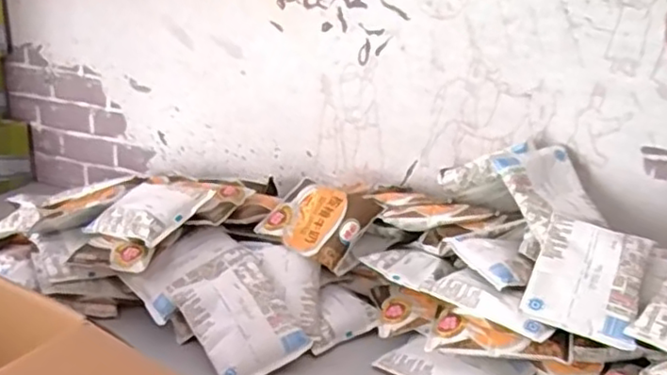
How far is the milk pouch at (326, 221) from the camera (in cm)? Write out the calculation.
Opposite edges: (266, 216), (356, 263)
Actual span ~ 11.6 cm
Span in pixels = sqrt((356 - 266)**2 + (263 - 216)**2) = 102 px
Focal length ~ 640 px
Depth = focal length * actual span / span in pixels = 640 * 11.6 / 102 = 72.8 cm
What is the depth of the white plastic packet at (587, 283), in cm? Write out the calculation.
Opposite edges: (532, 271), (639, 299)
Actual span ~ 10.1 cm
Span in pixels = sqrt((639 - 532)**2 + (299 - 271)**2) = 111 px
Depth = focal length * actual span / span in pixels = 640 * 10.1 / 111 = 58.2 cm
